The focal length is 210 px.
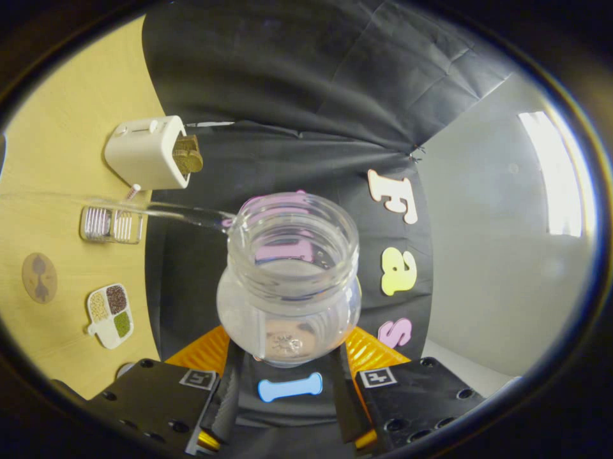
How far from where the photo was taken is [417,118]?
0.86 meters

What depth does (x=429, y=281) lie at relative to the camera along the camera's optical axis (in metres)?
0.91

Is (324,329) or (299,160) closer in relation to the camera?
(324,329)

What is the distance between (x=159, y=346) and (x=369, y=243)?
95.0cm

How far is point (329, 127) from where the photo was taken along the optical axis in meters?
0.91

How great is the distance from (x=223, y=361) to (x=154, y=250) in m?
0.71

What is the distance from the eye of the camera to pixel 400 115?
2.776ft

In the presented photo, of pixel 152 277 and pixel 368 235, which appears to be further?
pixel 368 235

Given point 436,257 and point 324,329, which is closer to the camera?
point 324,329

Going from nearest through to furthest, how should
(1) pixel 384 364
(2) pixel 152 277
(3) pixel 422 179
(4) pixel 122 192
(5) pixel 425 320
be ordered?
1. (1) pixel 384 364
2. (4) pixel 122 192
3. (2) pixel 152 277
4. (5) pixel 425 320
5. (3) pixel 422 179

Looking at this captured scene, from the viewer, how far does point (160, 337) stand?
1.664ft

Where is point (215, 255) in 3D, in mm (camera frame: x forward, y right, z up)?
(663, -309, -100)

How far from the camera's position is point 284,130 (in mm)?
881

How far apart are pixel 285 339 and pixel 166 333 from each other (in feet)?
2.41

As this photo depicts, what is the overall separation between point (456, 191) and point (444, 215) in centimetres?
21.6

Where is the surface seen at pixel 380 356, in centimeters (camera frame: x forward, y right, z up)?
(8.3, 4.0, -7.4)

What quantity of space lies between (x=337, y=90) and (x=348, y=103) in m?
0.10

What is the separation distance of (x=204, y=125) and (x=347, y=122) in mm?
682

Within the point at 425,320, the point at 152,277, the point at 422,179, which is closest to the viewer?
the point at 152,277

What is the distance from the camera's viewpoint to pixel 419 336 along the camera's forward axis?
0.82 metres

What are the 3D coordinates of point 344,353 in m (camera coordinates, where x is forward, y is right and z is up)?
(0.090, 0.021, -0.074)

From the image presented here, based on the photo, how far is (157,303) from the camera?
1.789ft

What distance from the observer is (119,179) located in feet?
1.05
